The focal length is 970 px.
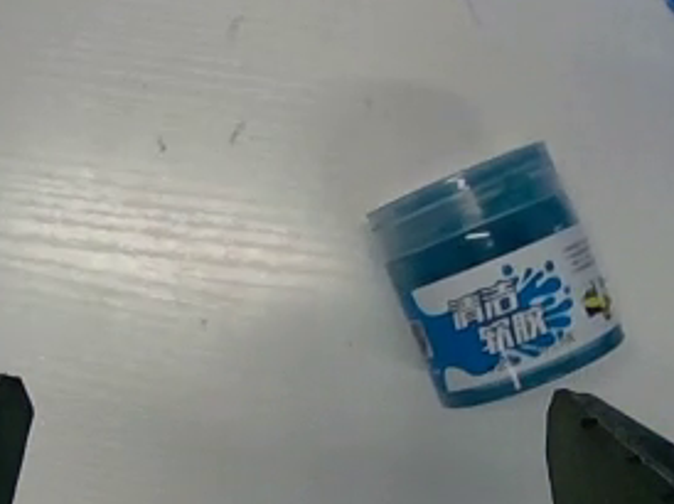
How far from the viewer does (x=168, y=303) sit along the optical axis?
1.145 ft

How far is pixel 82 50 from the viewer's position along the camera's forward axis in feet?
1.159

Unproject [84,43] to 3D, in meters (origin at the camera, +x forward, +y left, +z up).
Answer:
(0.354, 0.092, 0.076)

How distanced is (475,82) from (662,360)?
124 mm

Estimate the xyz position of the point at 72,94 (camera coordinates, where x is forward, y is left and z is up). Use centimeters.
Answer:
(35.2, 9.6, 5.7)

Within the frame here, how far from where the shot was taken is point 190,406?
1.139 feet

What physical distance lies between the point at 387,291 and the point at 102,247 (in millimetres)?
105

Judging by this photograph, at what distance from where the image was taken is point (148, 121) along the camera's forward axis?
35.3cm

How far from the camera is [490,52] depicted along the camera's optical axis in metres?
0.361

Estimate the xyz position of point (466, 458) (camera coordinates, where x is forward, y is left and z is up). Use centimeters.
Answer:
(35.1, -4.7, -7.6)

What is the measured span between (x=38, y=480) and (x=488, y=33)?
0.232 metres

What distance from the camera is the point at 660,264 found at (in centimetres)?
35.9

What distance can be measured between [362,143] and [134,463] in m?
0.143

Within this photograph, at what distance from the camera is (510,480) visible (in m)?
0.351

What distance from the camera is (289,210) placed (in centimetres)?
35.4

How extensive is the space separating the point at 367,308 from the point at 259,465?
69mm

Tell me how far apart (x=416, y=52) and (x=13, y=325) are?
0.177 m

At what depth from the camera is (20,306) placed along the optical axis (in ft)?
1.136
